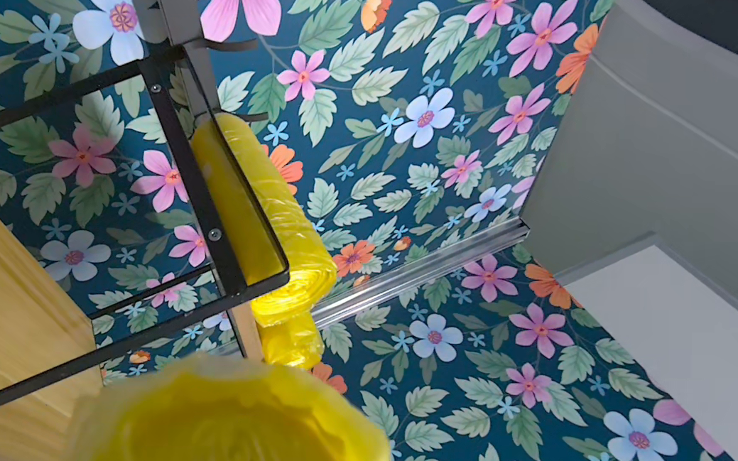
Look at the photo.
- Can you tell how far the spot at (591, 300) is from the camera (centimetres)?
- About 103.2 centimetres from the camera.
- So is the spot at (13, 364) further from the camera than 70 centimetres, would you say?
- No
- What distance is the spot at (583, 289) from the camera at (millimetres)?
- 1049 millimetres.
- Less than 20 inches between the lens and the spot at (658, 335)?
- No
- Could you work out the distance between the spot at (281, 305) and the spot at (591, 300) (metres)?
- The distance is about 0.872 metres.
